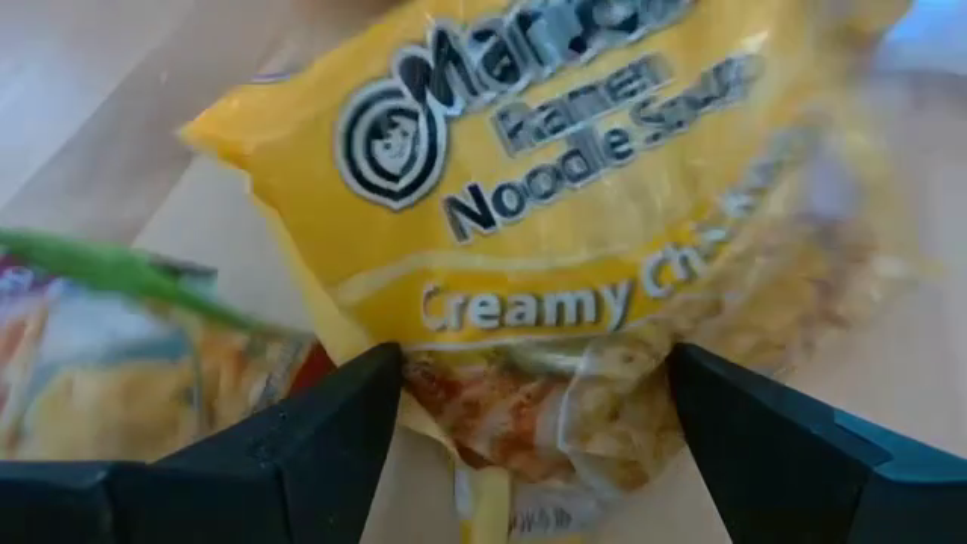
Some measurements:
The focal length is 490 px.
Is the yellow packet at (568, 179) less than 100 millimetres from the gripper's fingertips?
Yes

